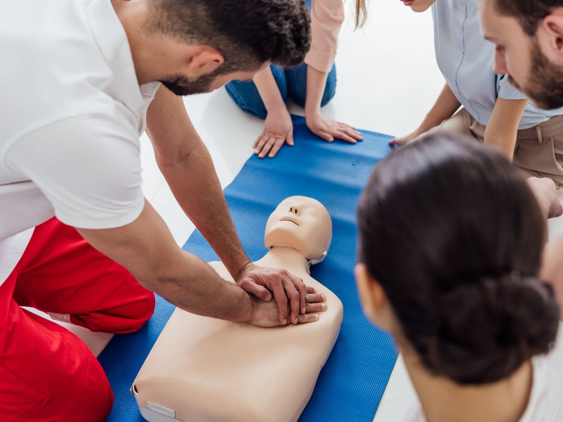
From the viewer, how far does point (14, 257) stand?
1.45 m

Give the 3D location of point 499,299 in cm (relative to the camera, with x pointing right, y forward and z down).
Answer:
(27, 63, 11)

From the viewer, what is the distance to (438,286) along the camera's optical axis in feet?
2.14

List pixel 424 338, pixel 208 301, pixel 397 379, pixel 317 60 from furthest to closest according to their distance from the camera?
pixel 317 60, pixel 397 379, pixel 208 301, pixel 424 338

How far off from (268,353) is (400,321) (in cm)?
79

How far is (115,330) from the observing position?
1774 millimetres

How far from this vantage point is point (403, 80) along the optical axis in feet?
8.80

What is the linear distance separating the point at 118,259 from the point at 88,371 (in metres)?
0.53

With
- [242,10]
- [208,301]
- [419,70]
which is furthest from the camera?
[419,70]

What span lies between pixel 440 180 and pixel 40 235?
1336mm

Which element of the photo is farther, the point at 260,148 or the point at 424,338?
the point at 260,148

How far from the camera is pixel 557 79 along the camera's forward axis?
100cm

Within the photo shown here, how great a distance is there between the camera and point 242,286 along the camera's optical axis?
1541 mm

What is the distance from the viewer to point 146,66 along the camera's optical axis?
1.17 metres

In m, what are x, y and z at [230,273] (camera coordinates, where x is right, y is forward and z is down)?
(-0.16, 1.65, 0.20)

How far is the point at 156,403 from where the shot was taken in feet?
4.73

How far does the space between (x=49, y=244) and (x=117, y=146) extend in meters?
0.75

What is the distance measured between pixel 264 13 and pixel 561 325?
851mm

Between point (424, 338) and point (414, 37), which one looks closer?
point (424, 338)

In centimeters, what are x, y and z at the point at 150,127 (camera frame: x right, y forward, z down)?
(-38, 153, -24)

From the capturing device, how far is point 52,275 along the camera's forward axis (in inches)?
65.6

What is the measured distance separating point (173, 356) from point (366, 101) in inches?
64.3

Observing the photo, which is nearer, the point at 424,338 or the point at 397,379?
the point at 424,338
